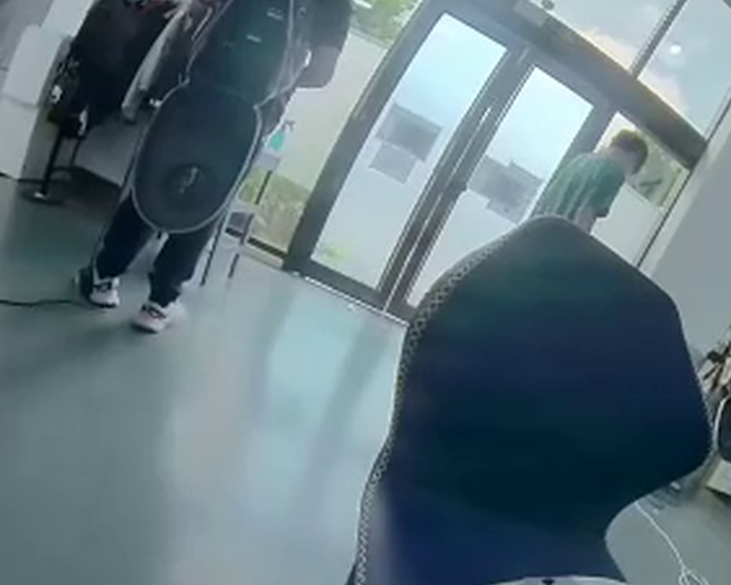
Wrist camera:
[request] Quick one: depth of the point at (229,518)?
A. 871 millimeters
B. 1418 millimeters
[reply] A
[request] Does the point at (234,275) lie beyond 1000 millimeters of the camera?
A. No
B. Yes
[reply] B
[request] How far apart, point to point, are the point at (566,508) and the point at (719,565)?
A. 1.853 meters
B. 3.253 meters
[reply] A
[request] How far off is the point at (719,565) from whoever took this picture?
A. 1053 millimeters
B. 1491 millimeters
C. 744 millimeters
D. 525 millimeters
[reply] A
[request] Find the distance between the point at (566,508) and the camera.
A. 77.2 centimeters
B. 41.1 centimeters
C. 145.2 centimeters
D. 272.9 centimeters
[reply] B
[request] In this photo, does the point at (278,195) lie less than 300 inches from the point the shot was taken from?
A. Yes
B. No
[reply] A
